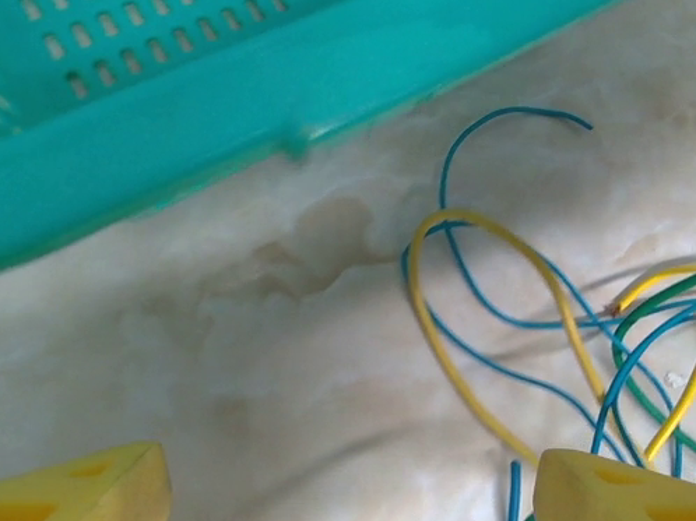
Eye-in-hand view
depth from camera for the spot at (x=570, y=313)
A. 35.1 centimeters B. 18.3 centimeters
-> B. 18.3 centimeters
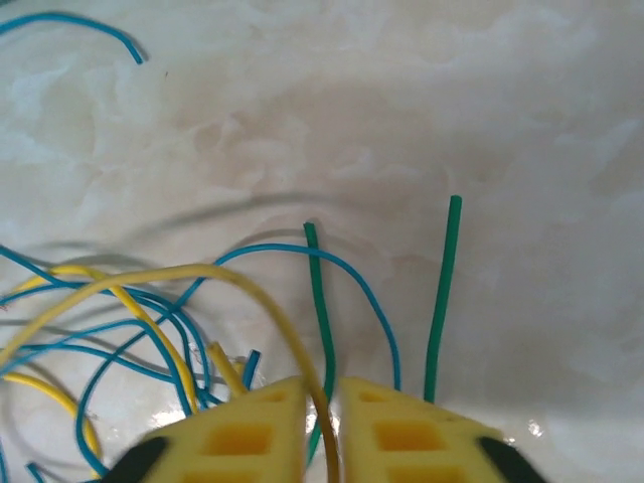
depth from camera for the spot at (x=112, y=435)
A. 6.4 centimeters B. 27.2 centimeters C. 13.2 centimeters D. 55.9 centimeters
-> C. 13.2 centimeters
